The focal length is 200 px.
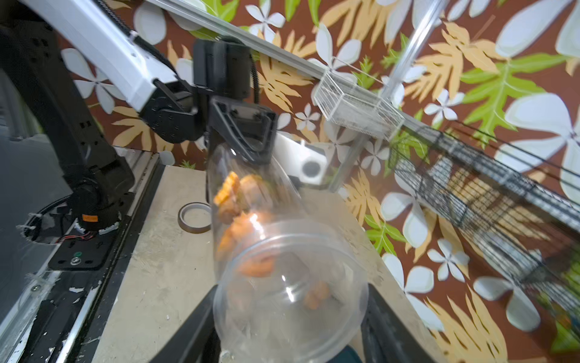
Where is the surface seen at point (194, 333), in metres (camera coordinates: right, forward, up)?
(-0.032, 0.068, -0.048)

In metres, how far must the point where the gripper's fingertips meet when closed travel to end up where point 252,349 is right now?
0.024

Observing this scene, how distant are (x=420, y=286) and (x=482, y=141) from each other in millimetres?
394

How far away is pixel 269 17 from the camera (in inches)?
21.58

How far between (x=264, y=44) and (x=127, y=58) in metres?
0.398

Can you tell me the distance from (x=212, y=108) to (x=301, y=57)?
546mm

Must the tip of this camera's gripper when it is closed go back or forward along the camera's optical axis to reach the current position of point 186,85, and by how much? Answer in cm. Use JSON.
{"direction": "forward", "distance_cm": 18.8}

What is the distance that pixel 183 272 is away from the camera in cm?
41.8

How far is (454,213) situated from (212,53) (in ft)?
2.038

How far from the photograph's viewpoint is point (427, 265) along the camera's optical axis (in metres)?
0.575

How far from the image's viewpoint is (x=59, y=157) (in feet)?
1.043

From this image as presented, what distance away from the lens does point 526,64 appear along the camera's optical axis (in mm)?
444

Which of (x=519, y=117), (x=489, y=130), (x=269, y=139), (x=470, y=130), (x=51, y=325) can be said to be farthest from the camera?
(x=470, y=130)

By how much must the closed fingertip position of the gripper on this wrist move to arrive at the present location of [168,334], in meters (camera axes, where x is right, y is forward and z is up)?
(-0.199, 0.240, -0.186)

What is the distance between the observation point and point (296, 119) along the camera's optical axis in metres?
0.742

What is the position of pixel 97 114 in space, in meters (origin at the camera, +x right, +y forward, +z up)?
(-0.542, 0.574, 0.173)

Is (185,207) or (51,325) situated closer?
(51,325)

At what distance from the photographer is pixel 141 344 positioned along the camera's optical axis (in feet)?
1.031

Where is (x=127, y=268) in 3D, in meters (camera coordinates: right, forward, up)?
(-0.307, 0.388, -0.156)

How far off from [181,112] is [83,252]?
33.1 cm

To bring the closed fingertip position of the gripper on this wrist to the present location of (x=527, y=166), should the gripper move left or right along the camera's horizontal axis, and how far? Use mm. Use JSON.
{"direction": "right", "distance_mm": 494}

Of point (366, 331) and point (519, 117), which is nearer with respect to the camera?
point (366, 331)

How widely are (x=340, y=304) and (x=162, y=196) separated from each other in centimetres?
59.1

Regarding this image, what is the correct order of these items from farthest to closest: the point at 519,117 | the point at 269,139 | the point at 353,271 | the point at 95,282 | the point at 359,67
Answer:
1. the point at 359,67
2. the point at 519,117
3. the point at 95,282
4. the point at 269,139
5. the point at 353,271

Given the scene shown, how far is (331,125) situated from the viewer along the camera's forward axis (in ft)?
2.610

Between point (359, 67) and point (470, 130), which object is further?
point (359, 67)

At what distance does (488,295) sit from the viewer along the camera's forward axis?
1.488 ft
